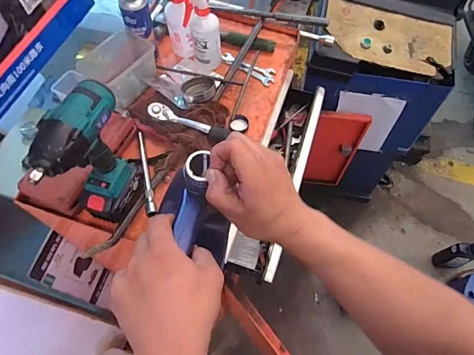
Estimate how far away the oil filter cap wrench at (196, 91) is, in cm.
86.2
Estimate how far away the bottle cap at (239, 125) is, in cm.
84.9
